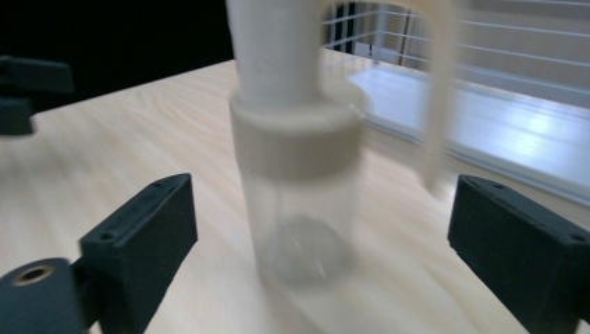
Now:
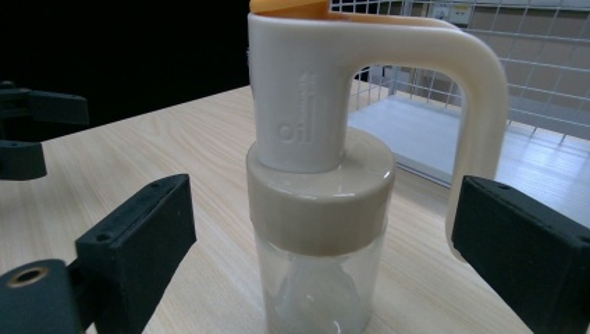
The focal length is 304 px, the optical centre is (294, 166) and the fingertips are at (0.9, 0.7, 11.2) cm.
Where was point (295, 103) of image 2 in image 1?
[269, 37]
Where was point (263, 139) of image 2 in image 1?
[244, 77]
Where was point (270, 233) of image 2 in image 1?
[254, 165]
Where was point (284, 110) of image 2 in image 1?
[260, 45]
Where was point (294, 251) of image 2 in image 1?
[276, 180]
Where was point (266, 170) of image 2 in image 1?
[247, 107]
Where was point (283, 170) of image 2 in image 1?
[262, 105]
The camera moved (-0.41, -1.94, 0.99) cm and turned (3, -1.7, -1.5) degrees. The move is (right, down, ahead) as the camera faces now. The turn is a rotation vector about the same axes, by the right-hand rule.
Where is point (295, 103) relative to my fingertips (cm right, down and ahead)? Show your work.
In image 1: (269, 37)
Lens distortion: small
Without the rotation = (269, 37) rotated by (-3, 1.7, 1.5) degrees = (282, 55)
Disparity in y = 55 - 103 = -48 px
Pixels from centre = 55 - 166 = -111 px
Depth = (focal length × move down - pixels from centre × move ahead) / disparity = (304 × (-1.94) - (-111) × 0.99) / (-48) = (-589.76 - (-109.89)) / (-48) = -479.87 / (-48) = 10.0 cm
Right of the camera = (x - centre x) × depth / focal length = (295 - 294) × 10.0 / 304 = 0.0 cm
Down from the camera = (y - centre y) × depth / focal length = (103 - 166) × 10.0 / 304 = -2.1 cm
From the fingertips = (right, down, depth) - fingertips = (0.0, -2.1, 10.0) - (0.9, 0.7, 11.2) = (-0.9, -2.8, -1.2) cm
Would closing now pinch that exact spot? no
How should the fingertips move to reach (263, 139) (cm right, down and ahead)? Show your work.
In image 1: (244, 77)
Lens distortion: small
Without the rotation = (244, 77) rotated by (-3, 1.7, 1.5) degrees = (256, 93)
Disparity in y = 93 - 139 = -46 px
Pixels from centre = 93 - 166 = -73 px
Depth = (focal length × move down - pixels from centre × move ahead) / disparity = (304 × (-1.94) - (-73) × 0.99) / (-46) = (-589.76 - (-72.27)) / (-46) = -517.49 / (-46) = 11.2 cm
Right of the camera = (x - centre x) × depth / focal length = (263 - 294) × 11.2 / 304 = -1.1 cm
Down from the camera = (y - centre y) × depth / focal length = (139 - 166) × 11.2 / 304 = -1.0 cm
From the fingertips = (right, down, depth) - fingertips = (-1.1, -1.0, 11.2) - (0.9, 0.7, 11.2) = (-2.0, -1.7, 0.0) cm
Would closing now pinch that exact spot? maybe
